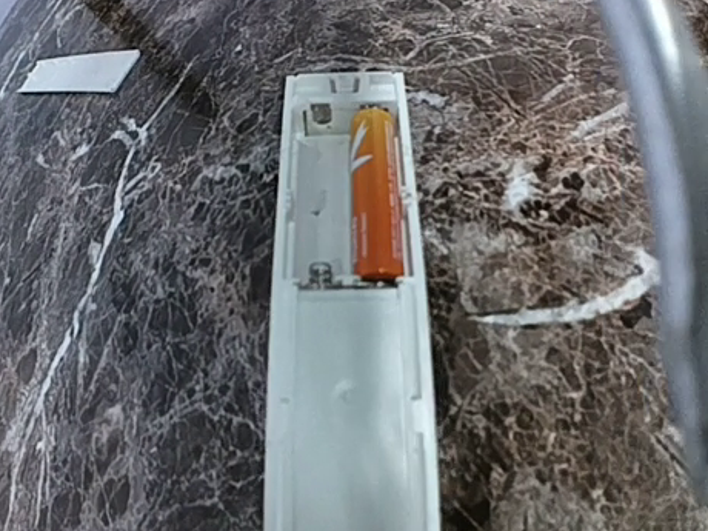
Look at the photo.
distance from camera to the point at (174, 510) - 0.141 m
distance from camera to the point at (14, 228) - 0.248 m
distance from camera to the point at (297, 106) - 0.123 m
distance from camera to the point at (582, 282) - 0.122 m
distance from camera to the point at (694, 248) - 0.113 m
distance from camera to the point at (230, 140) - 0.195 m
